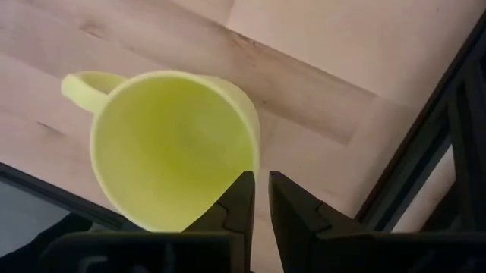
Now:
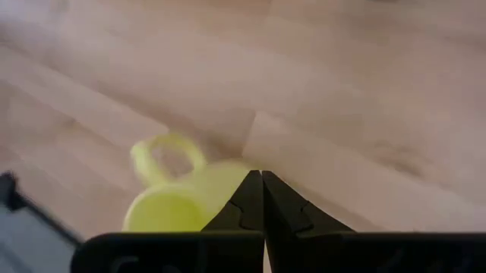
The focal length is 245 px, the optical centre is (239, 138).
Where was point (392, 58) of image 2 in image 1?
out of view
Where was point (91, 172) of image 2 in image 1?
out of view
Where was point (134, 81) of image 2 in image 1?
out of view
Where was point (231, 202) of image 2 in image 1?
on the gripper
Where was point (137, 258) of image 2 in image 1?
on the gripper
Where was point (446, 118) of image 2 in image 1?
out of view
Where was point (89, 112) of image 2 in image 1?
out of view
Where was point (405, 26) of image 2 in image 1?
out of view
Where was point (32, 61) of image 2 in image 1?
out of view
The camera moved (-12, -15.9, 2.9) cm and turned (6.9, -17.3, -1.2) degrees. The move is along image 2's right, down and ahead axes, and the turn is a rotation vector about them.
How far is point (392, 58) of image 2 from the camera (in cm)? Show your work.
Match in image 1: out of view, so can't triangulate
Depth ~ 16.7 cm
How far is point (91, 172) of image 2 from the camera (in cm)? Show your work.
Match in image 1: out of view, so can't triangulate
Depth ~ 29.5 cm
